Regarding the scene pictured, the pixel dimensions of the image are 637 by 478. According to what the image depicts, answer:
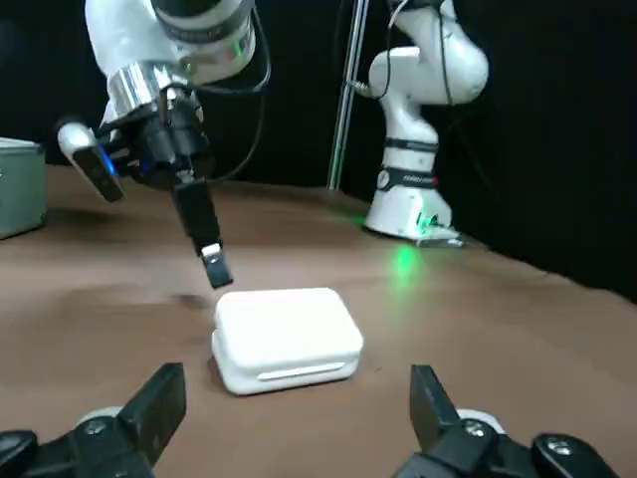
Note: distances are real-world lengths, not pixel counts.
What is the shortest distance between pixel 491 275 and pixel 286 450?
547mm

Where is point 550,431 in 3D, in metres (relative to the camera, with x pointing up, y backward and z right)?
(-0.138, -0.282, 0.170)

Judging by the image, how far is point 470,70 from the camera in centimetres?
74.0

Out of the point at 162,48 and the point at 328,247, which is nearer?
the point at 162,48

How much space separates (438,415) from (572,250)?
745mm

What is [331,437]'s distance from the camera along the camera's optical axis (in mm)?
246

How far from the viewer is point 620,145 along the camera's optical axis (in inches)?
24.75

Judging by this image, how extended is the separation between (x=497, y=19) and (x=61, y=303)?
0.898 metres

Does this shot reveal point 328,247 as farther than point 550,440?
Yes

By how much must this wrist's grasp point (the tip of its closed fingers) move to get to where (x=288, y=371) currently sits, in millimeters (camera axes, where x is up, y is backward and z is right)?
(-41, -122, -15)

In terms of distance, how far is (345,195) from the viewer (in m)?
1.410

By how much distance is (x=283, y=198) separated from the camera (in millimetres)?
1137

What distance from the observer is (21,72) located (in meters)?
1.060

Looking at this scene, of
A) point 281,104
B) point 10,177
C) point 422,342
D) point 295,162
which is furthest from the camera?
point 295,162

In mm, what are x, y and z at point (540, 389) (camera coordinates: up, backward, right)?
(-127, -334, 193)

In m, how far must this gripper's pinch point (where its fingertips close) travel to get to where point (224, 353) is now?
0.138

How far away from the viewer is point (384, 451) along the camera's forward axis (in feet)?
0.789

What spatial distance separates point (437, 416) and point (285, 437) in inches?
6.42

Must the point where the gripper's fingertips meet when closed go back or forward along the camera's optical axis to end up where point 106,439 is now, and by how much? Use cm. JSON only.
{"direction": "back", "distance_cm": 6.5}

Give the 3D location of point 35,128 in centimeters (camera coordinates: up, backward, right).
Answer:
(33.5, -110.8, -82.5)

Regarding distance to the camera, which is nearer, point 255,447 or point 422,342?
point 255,447

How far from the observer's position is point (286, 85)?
1346 mm

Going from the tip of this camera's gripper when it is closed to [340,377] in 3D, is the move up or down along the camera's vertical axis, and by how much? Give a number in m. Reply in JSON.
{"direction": "down", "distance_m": 0.054}

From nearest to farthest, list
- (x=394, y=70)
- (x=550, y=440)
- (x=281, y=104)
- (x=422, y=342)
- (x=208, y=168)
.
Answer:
1. (x=550, y=440)
2. (x=208, y=168)
3. (x=422, y=342)
4. (x=394, y=70)
5. (x=281, y=104)

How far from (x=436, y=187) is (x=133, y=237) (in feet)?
2.010

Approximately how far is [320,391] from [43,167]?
0.520 meters

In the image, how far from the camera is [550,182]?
0.731 metres
